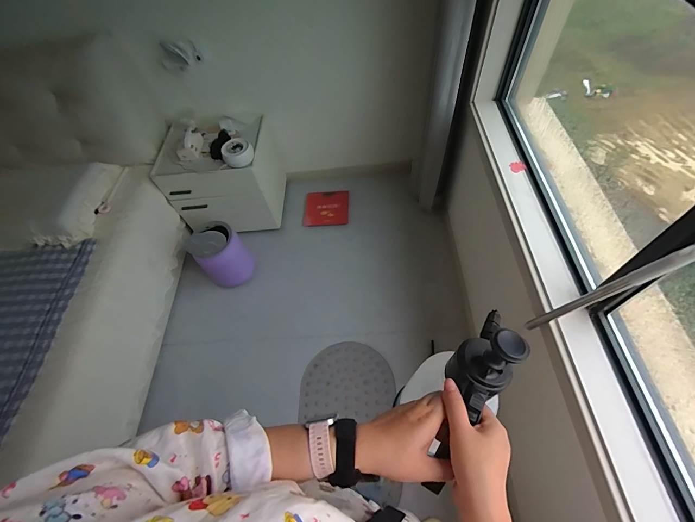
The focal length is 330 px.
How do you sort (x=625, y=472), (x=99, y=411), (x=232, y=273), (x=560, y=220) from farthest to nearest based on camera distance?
(x=232, y=273) > (x=99, y=411) > (x=560, y=220) > (x=625, y=472)

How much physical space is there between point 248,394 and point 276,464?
167.7 cm

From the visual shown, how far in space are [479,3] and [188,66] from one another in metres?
1.392

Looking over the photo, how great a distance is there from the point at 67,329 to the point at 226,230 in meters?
0.718

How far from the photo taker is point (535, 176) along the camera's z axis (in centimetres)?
104.2

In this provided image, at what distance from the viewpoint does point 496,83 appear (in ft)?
3.947

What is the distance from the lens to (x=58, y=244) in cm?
133.8

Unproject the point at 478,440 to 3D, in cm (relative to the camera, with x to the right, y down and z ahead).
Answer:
(14.0, 19.1, 34.9)

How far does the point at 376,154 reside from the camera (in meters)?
1.949

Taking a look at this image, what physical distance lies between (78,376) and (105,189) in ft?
2.583

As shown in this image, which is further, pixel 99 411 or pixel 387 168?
pixel 387 168

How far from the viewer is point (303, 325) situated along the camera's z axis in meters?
2.044

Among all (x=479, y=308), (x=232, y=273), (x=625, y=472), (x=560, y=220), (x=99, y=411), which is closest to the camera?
(x=625, y=472)

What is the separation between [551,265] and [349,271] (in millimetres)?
1288

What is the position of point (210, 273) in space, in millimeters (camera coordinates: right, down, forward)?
(-742, 66, 1764)

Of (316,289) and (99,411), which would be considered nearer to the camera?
(99,411)

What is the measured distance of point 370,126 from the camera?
1.948m

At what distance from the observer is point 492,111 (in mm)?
1223

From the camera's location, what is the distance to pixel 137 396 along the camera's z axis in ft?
4.334

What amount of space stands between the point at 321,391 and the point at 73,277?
3.593 ft

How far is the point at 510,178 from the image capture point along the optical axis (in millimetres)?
1042

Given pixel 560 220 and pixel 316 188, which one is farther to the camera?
pixel 316 188

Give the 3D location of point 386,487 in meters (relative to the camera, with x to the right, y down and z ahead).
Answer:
(0.147, 0.857, 1.234)
